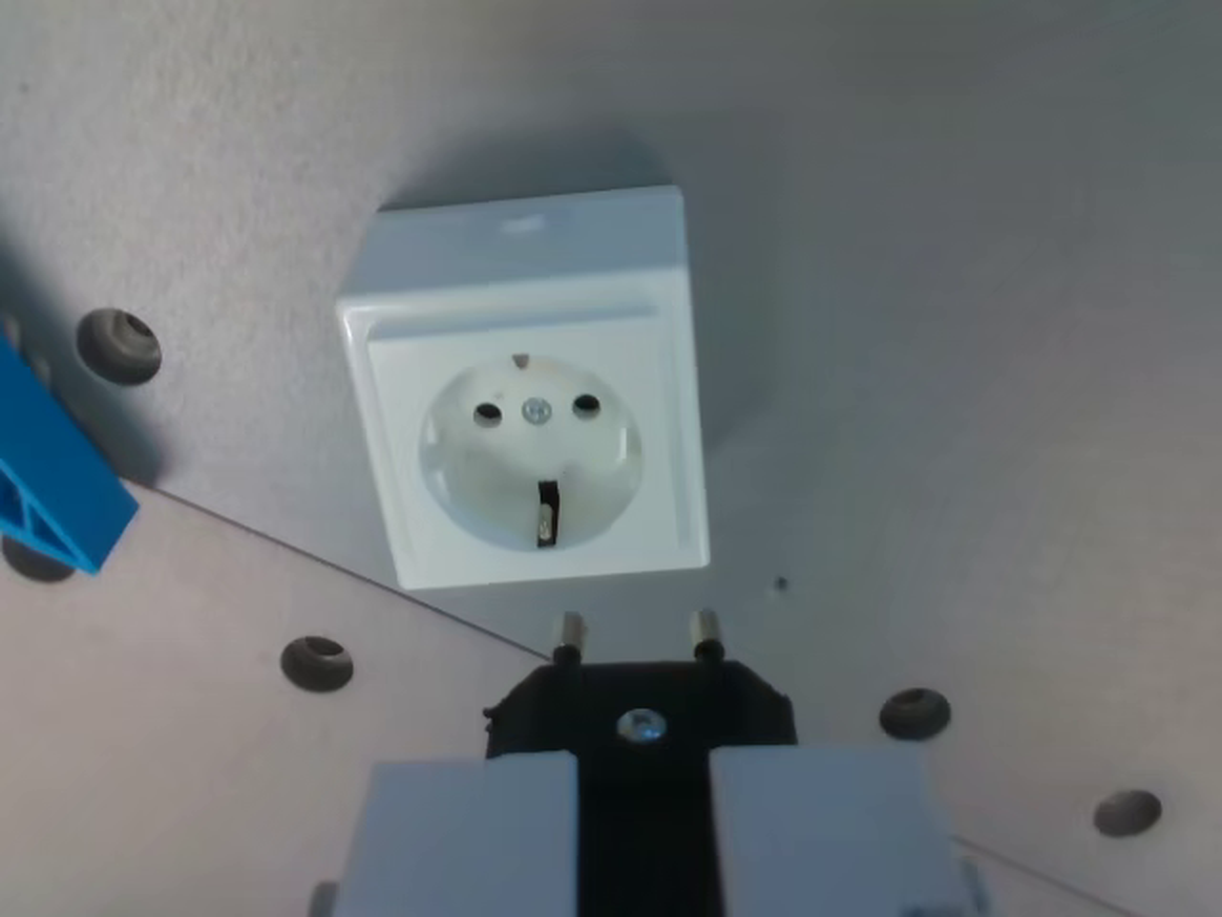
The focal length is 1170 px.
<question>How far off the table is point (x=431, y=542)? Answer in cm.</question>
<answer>5 centimetres</answer>
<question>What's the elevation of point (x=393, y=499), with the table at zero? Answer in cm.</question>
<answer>5 centimetres</answer>
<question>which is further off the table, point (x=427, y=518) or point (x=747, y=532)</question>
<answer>point (x=427, y=518)</answer>
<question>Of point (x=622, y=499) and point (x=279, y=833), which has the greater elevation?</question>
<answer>point (x=622, y=499)</answer>
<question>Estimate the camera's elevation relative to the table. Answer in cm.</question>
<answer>23 centimetres</answer>
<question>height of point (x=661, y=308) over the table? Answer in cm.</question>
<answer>5 centimetres</answer>
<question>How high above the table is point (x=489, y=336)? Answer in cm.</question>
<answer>5 centimetres</answer>
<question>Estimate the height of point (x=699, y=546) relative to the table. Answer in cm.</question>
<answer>5 centimetres</answer>
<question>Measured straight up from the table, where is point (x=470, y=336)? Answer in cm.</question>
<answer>5 centimetres</answer>
